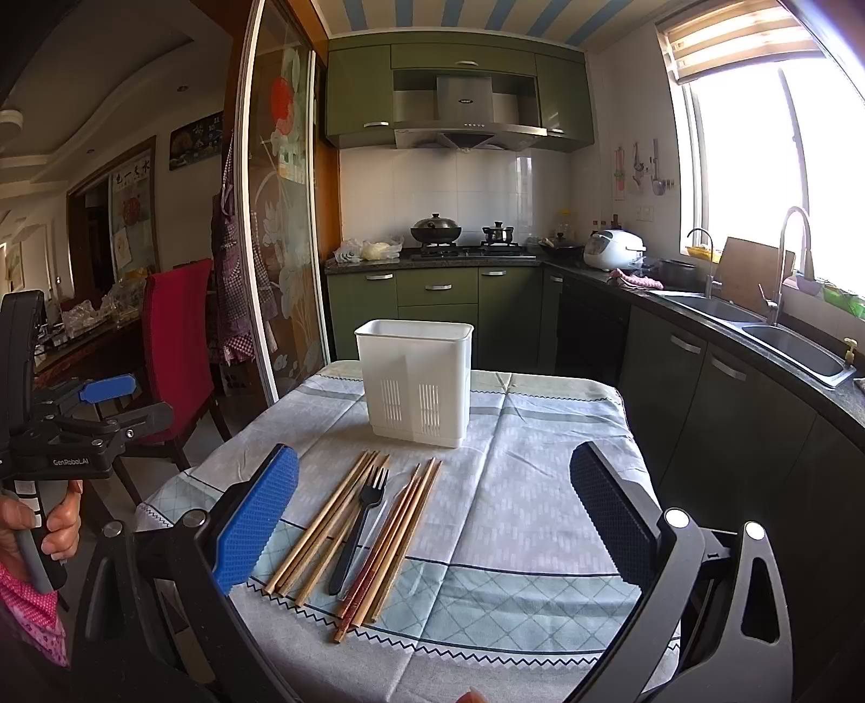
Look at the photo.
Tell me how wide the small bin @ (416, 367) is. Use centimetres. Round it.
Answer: 14
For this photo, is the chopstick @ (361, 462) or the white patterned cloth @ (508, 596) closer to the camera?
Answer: white patterned cloth
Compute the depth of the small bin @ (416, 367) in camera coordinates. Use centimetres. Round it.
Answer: 40
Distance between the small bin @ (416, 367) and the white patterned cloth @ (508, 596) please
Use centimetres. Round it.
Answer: 27
